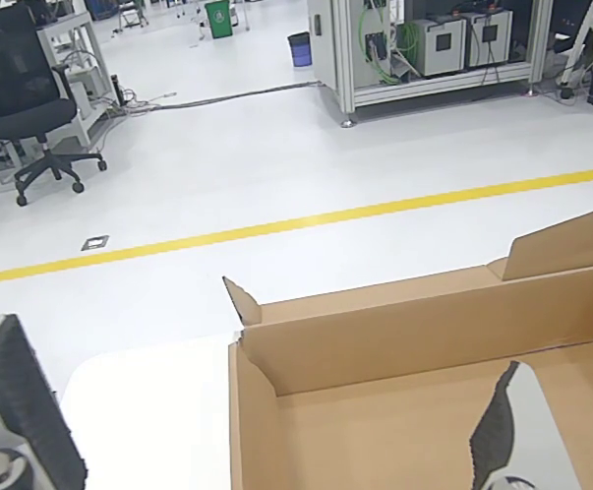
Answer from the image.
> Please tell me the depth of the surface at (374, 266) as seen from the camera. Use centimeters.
184.9
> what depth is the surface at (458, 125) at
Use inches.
113.7
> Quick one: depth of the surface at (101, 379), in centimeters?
44.7
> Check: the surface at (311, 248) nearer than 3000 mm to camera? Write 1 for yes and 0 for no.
1
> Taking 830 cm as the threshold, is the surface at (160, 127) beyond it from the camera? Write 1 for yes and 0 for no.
0
